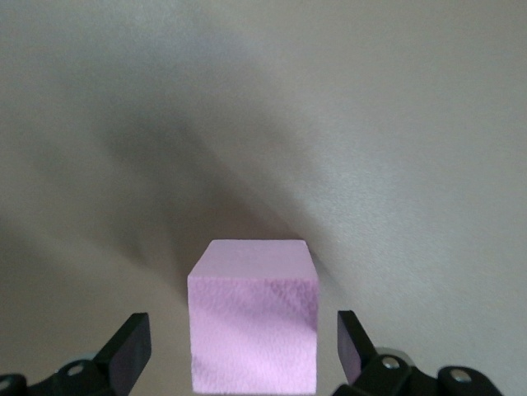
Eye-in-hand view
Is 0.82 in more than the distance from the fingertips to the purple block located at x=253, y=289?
no
